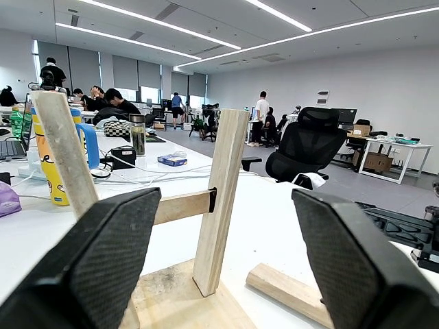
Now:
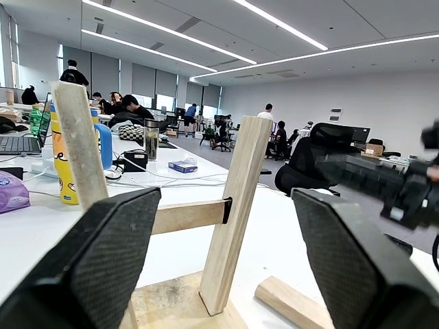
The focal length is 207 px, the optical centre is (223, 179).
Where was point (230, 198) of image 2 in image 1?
[215, 188]
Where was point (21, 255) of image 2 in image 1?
[19, 257]
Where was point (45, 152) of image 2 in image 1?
[31, 155]
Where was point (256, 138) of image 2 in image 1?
[234, 129]
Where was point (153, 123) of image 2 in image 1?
[139, 117]
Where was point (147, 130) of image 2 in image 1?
[133, 125]
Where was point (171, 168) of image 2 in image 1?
[161, 162]
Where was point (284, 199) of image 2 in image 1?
[274, 185]
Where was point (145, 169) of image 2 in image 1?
[134, 165]
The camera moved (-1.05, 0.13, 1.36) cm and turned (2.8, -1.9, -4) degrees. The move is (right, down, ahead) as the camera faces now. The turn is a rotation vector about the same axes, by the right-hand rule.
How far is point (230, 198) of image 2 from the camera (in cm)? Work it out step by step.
Match in image 1: (215, 188)
Lens distortion: small
Corrected for the turn = (215, 188) rotated by (-2.8, 1.9, 4) degrees = (221, 198)
Shift in x = 221 - 230 = -9 px, too small to triangulate
Depth by eye: about 22.8 cm
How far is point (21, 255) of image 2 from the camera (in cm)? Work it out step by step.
Match in image 1: (19, 257)
Lens distortion: small
Corrected for the turn = (19, 257) rotated by (-2.8, 1.9, 4) degrees = (24, 252)
Shift in x = 24 - 21 = 3 px, too small to triangulate
Depth by eye: about 29.4 cm
